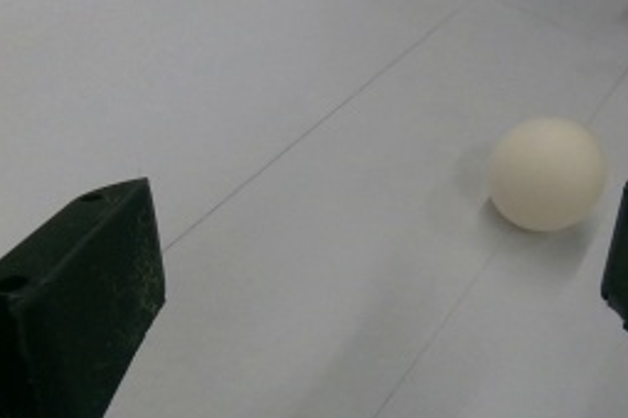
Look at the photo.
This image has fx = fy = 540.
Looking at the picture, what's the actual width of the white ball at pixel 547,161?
3.7 centimetres
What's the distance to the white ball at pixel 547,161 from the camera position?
17.5 centimetres
